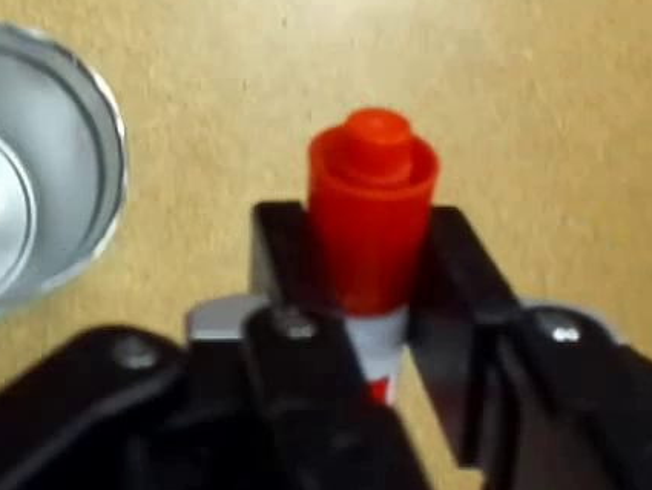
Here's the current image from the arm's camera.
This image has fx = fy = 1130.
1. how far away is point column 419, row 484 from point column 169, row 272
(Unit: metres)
About 0.381 m.
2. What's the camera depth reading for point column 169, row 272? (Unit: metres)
About 0.471 m.
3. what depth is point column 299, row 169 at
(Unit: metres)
About 0.506 m.
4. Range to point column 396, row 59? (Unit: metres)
About 0.541 m.
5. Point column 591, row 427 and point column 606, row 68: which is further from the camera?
Point column 606, row 68.
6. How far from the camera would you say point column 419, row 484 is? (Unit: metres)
About 0.097 m.
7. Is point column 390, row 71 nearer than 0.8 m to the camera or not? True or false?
True.
